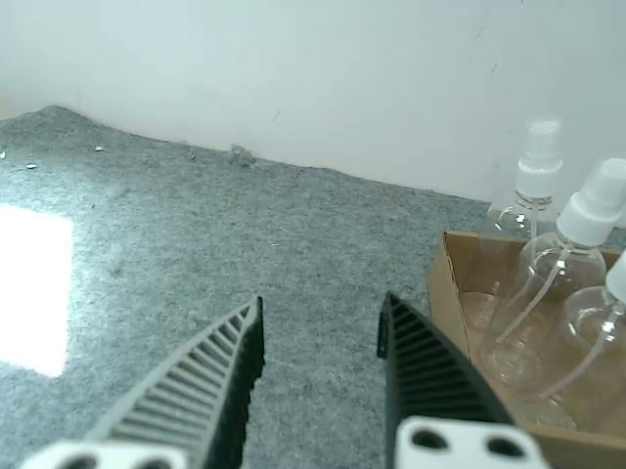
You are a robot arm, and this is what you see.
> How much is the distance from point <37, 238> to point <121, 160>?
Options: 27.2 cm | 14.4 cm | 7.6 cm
14.4 cm
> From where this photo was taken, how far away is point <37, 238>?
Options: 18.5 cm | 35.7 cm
35.7 cm
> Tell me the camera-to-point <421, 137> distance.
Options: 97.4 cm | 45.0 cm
45.0 cm
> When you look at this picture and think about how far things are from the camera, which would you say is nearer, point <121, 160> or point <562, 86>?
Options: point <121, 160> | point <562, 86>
point <562, 86>
